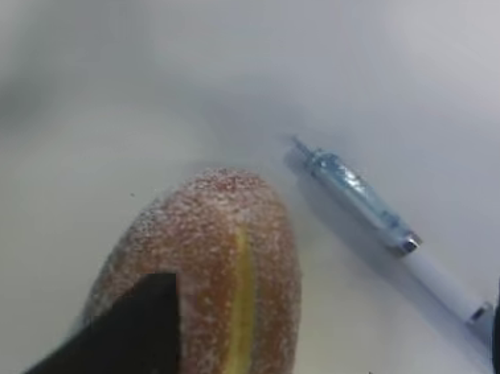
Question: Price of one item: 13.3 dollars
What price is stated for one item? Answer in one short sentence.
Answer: The stated price is 13.3 dollars.

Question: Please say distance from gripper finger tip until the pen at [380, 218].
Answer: Approximately 12.0cm

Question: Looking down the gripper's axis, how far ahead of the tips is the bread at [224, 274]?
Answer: Approximately 5.3cm

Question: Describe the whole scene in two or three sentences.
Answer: A brown, oval item that looks like a sugar-dusted bread roll with a yellow strip lies on a pale surface. To its right is a pen or mechanical pencil with a clear bluish front section and a white body. Dark shapes, probably parts of the gripper, show at the bottom left and the right edge.

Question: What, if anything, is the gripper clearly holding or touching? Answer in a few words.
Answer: Nothing clearly held; contact is unclear

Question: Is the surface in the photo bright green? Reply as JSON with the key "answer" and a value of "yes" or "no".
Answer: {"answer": "no"}

